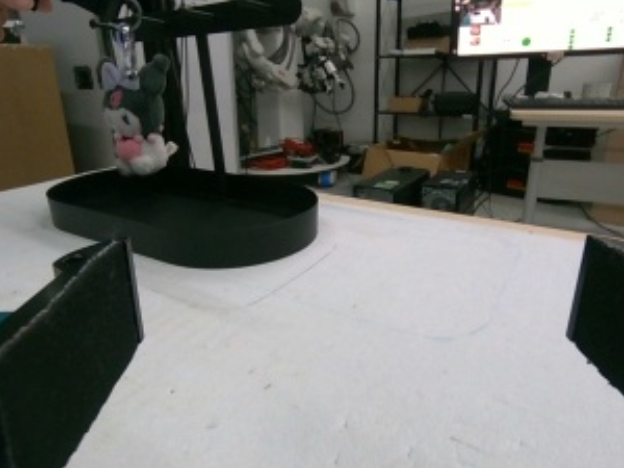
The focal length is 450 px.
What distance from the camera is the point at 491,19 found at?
59.35 inches

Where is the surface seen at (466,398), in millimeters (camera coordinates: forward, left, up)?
(202, -69, -73)

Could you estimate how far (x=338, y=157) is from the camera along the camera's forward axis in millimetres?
3220

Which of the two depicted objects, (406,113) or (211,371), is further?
(406,113)

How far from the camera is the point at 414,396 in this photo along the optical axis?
0.670ft

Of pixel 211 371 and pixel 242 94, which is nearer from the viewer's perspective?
pixel 211 371

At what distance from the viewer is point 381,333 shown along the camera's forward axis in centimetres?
25.2

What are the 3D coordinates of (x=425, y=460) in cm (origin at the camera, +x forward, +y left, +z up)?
(17.1, -4.3, -8.6)

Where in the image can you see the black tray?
(209,231)

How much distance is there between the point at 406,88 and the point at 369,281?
10.460 ft

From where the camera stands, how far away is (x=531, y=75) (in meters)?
1.61

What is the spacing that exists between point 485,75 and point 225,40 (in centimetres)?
167.5

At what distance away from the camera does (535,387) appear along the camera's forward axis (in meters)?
0.21

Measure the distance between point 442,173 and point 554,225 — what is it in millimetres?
764

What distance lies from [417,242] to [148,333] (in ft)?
0.74

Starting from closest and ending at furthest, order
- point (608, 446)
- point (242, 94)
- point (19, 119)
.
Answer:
point (608, 446) < point (19, 119) < point (242, 94)

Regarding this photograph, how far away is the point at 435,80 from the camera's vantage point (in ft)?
10.22

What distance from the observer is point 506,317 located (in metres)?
0.27
